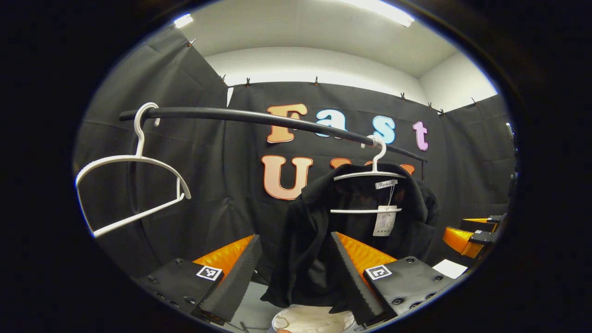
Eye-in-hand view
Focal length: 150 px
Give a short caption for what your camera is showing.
Clothes rail against black curtains

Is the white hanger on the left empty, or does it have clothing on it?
Empty

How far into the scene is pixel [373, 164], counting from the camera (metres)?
0.289

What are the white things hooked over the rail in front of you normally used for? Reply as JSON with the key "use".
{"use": "hanging clothes"}

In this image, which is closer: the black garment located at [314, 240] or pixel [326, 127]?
pixel [326, 127]

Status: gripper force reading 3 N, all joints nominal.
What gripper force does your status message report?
The reported gripper force is 3 N.

